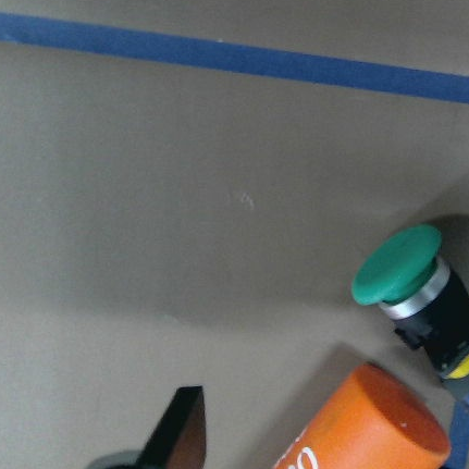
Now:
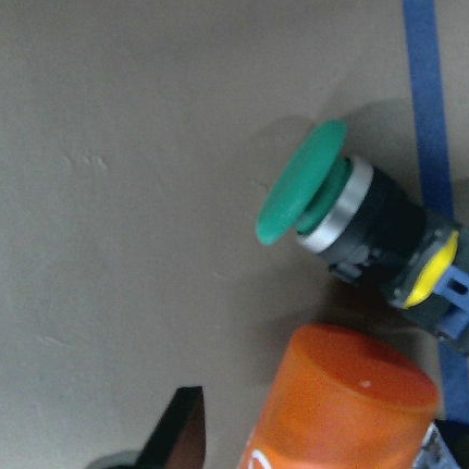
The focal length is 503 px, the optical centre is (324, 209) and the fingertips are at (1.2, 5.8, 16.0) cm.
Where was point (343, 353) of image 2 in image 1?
[389, 394]
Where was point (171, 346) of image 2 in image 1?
[255, 349]
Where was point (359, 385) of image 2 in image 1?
[397, 423]
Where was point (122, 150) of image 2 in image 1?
[269, 199]
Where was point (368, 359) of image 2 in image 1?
[407, 405]
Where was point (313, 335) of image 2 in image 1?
[369, 374]
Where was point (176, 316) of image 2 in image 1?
[267, 327]
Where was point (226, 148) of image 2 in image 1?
[342, 217]
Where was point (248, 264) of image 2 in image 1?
[331, 305]
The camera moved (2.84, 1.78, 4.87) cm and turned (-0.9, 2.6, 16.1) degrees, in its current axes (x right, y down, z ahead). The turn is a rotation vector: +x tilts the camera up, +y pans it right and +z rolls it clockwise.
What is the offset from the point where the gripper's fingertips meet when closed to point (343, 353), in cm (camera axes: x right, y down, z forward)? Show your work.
Match in image 1: (389, 394)
Lens distortion: small
Without the rotation = (389, 394) rotated by (0.9, -2.6, -16.1) degrees = (413, 362)
Parallax in x = 413 - 343 = 70 px
Pixels from centre = 413 - 324 = 89 px
Depth = (focal length * move right - pixels from centre * move ahead) / parallax = (503 * 2.84 - 89 * 4.87) / 70 = (1428.52 - 433.43) / 70 = 995.09 / 70 = 14.2 cm
Right of the camera = (x - centre x) * depth / focal length = (343 - 324) * 14.2 / 503 = 0.5 cm
Down from the camera = (y - centre y) * depth / focal length = (353 - 209) * 14.2 / 503 = 4.1 cm
From the fingertips = (right, down, depth) - fingertips = (0.5, 4.1, 14.2) - (1.2, 5.8, 16.0) = (-0.7, -1.7, -1.8) cm
Between the fingers? no
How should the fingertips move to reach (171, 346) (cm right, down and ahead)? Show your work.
Match in image 1: (255, 349)
Lens distortion: small
Without the rotation = (255, 349) rotated by (0.9, -2.6, -16.1) degrees = (273, 358)
Parallax in x = 273 - 171 = 102 px
Pixels from centre = 273 - 324 = -51 px
Depth = (focal length * move right - pixels from centre * move ahead) / parallax = (503 * 2.84 - (-51) * 4.87) / 102 = (1428.52 - (-248.37)) / 102 = 1676.89 / 102 = 16.4 cm
Right of the camera = (x - centre x) * depth / focal length = (171 - 324) * 16.4 / 503 = -5.0 cm
Down from the camera = (y - centre y) * depth / focal length = (346 - 209) * 16.4 / 503 = 4.5 cm
From the fingertips = (right, down, depth) - fingertips = (-5.0, 4.5, 16.4) - (1.2, 5.8, 16.0) = (-6.2, -1.3, 0.4) cm
Between the fingers? no
